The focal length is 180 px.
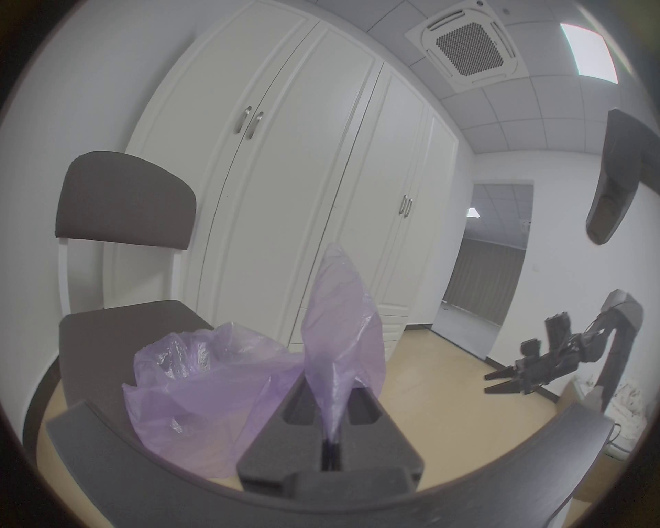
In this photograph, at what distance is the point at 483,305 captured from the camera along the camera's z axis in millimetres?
4554

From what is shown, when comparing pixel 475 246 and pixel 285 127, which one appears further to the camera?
pixel 475 246

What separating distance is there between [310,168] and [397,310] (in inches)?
36.09

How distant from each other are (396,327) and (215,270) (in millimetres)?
1059

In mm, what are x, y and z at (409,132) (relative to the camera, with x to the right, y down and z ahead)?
(427, -701, 758)

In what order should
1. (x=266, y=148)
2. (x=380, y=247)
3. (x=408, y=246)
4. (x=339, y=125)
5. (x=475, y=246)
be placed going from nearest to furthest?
(x=266, y=148) → (x=339, y=125) → (x=380, y=247) → (x=408, y=246) → (x=475, y=246)

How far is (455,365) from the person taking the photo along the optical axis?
1.45m

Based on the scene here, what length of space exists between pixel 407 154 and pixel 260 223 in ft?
2.60

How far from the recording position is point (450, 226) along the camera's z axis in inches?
80.78

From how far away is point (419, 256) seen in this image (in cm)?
101.5

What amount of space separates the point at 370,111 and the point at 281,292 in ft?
2.92

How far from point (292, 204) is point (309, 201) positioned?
66 millimetres

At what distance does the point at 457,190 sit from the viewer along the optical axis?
6.447ft

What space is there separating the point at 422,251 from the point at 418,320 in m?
1.59

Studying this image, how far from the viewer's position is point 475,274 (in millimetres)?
4747

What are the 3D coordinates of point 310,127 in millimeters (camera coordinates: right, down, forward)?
(-69, -515, 564)

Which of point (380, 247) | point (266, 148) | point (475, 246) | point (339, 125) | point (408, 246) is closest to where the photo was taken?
point (266, 148)

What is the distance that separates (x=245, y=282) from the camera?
61.1 centimetres

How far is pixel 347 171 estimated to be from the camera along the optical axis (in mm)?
676

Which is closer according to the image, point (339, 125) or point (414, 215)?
point (339, 125)

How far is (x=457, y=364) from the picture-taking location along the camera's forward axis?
1461 millimetres

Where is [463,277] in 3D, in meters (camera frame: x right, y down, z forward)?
(4.415, 0.433, 4.967)

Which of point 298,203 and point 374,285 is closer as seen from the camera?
point 298,203
